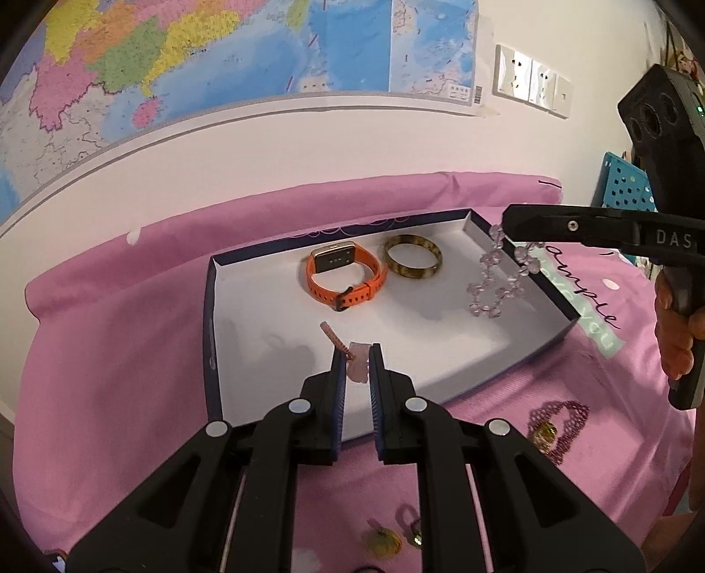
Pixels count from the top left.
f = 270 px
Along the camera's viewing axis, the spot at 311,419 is seven centimetres out.
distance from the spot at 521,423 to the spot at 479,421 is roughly four centimetres
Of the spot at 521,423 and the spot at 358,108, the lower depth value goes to the spot at 521,423.
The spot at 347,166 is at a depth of thirty-one centimetres.
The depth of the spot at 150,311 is twenty-one centimetres.
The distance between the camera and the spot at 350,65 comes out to twenty-three centimetres.
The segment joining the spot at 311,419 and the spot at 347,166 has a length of thirty centimetres.
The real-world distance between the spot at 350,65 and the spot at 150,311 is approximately thirty-three centimetres.
